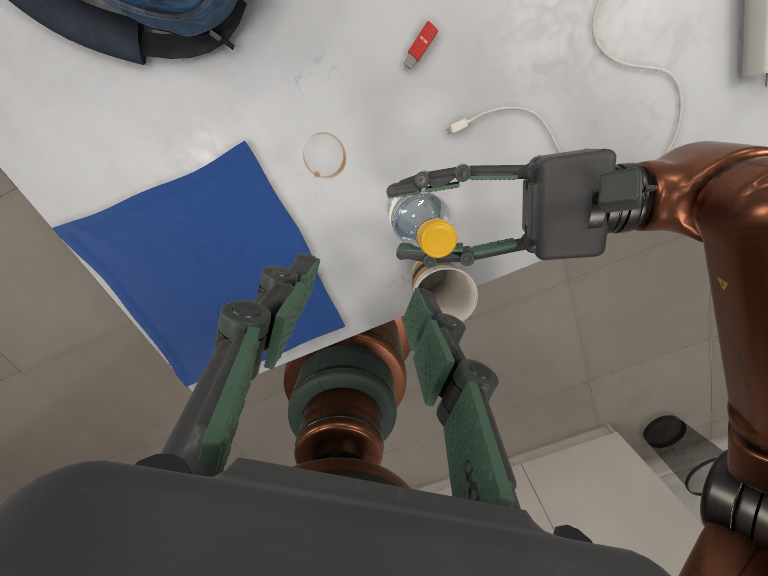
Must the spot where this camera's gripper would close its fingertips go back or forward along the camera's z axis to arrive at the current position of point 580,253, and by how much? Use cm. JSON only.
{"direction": "forward", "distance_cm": 12.5}

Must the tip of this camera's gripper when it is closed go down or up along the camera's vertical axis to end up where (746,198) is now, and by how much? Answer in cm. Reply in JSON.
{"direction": "up", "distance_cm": 7.0}

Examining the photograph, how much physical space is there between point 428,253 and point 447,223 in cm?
2.8

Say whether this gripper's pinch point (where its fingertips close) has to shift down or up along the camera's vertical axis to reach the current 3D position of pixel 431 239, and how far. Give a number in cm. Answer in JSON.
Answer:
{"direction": "up", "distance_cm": 4.9}

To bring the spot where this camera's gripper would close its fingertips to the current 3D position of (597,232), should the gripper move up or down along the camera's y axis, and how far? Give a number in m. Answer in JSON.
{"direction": "up", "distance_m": 0.060}

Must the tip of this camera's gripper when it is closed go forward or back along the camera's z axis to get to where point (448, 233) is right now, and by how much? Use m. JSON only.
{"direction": "forward", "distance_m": 0.084}

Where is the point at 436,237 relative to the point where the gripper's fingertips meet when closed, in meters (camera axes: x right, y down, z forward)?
(0.054, -0.051, 0.085)

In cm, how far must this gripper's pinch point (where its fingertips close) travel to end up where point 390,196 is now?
19.0

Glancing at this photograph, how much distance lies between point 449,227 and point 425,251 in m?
0.027

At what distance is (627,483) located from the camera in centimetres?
143.7

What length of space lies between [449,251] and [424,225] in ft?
0.098

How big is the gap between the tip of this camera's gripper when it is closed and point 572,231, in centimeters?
22.8

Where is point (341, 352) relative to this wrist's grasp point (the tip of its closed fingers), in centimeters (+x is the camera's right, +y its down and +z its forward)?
(-10.6, 16.9, 70.0)

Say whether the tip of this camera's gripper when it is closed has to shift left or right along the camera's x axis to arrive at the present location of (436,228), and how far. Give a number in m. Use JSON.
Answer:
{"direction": "right", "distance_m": 0.054}

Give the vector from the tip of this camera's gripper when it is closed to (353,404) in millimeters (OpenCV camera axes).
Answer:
(-62, 270, 583)

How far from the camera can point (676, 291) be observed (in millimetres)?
1427

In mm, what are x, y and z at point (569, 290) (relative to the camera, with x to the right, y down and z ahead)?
(828, 11, 1398)

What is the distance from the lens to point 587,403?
1659 millimetres

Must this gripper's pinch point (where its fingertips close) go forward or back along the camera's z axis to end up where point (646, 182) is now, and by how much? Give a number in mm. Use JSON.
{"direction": "forward", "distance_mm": 95}

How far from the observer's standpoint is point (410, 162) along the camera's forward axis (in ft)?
1.513
